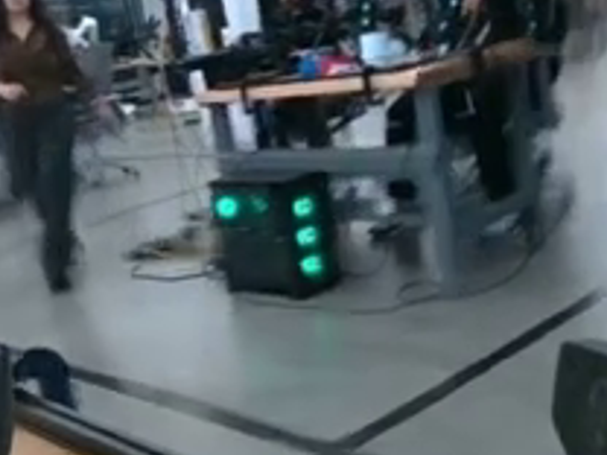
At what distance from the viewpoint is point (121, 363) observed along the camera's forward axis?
3.344 meters

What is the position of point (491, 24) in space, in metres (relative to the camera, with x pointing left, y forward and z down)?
(-0.690, 3.629, -0.758)

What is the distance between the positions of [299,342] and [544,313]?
82.0 cm

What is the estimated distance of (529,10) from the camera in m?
3.712

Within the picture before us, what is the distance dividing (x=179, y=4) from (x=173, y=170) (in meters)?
1.404

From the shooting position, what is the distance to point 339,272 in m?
3.929

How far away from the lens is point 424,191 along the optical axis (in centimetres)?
356.4

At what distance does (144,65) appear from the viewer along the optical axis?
5.583 metres

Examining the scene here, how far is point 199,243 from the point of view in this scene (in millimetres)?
4707

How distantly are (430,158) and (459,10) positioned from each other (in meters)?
0.579

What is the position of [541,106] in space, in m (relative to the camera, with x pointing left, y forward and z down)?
(-0.939, 3.917, -0.486)

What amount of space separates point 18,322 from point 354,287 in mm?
1428

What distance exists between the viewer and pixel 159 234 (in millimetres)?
5001

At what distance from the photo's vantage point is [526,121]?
3.759m

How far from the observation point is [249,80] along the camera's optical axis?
12.712ft

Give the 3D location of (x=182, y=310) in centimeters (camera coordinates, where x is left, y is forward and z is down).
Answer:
(49.9, 381.6, 33.5)
